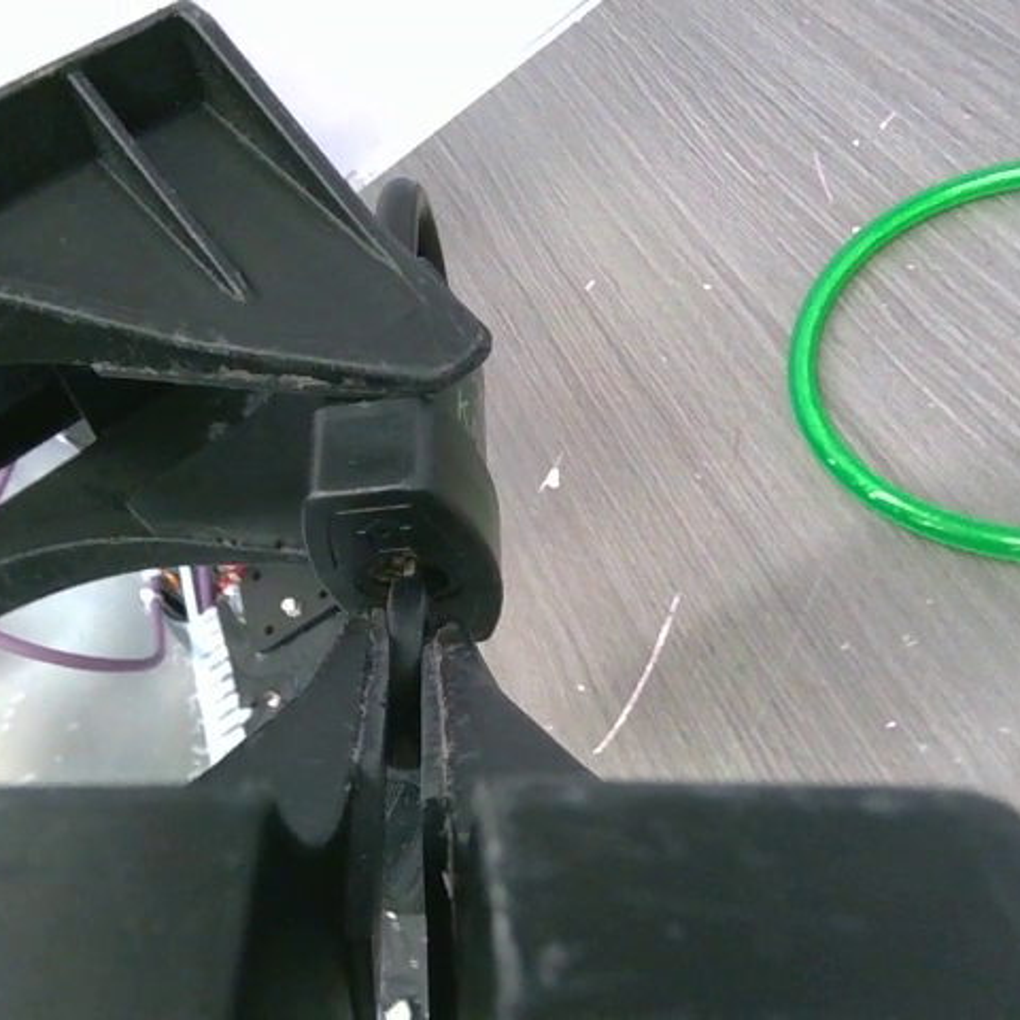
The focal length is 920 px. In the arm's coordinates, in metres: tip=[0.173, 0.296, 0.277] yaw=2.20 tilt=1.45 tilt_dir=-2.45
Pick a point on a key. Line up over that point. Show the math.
Key: at (402, 638)
Spot straight below the gripper: (765, 890)
Offset right in the image ≈ 0.009 m, after correcting for the viewing angle (in raw pixels, the point is left of the landing spot)
Offset up in the image ≈ -0.009 m, after correcting for the viewing angle (in raw pixels, the point is above the landing spot)
Image right, in the arm's axes = (cos(yaw), sin(yaw)) = (cos(2.20), sin(2.20)) = (-0.589, 0.808)
Image up, in the arm's axes = (-sin(yaw), cos(yaw)) = (-0.808, -0.589)
Move = offset right × image right + offset up × image up = 0.009 × (-0.589, 0.808) + (-0.009) × (-0.808, -0.589) = (0.002, 0.013) m
Goal = tip + move = (0.173, 0.296) + (0.002, 0.013) = (0.175, 0.309) m
Distance to move = √(0.002² + 0.013²) = 0.013 m
Already lined up (within 0.02 m)? 0.013 < 0.02, so yes
